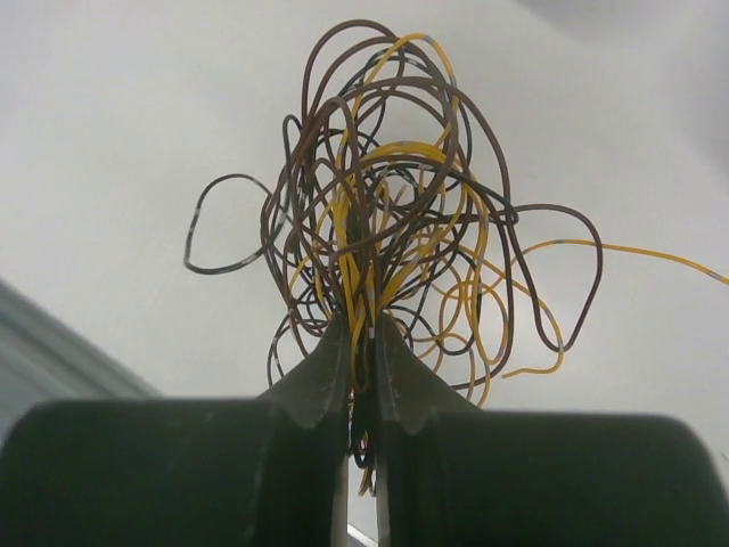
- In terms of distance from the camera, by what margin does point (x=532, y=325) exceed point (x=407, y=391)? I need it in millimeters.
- Approximately 194 mm
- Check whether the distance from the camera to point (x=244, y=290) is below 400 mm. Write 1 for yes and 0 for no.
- 1
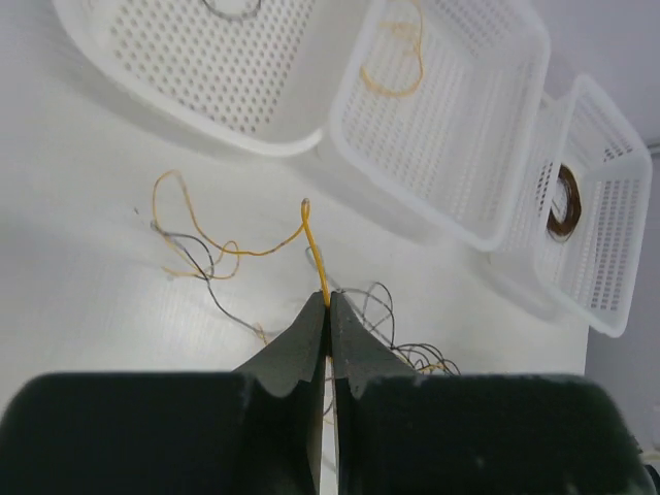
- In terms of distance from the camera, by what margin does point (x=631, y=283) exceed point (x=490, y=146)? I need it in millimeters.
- Approximately 103 mm
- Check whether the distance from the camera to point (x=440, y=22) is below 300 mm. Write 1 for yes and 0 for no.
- 0
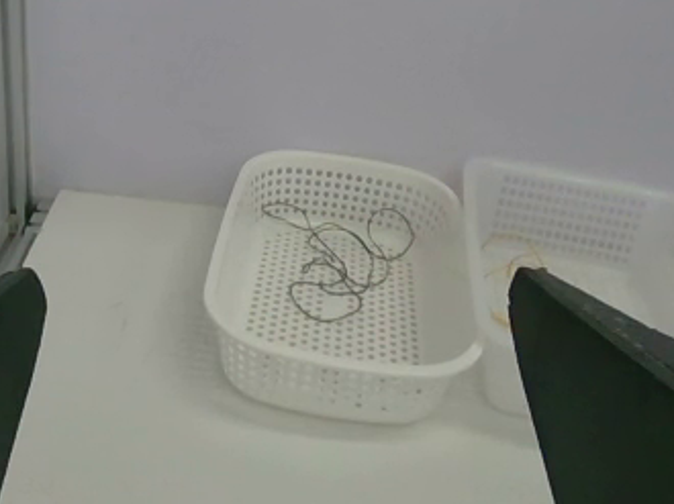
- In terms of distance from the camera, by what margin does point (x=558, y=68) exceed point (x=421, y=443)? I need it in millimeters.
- Approximately 188 mm
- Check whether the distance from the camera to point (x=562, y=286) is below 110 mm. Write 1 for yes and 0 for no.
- 0
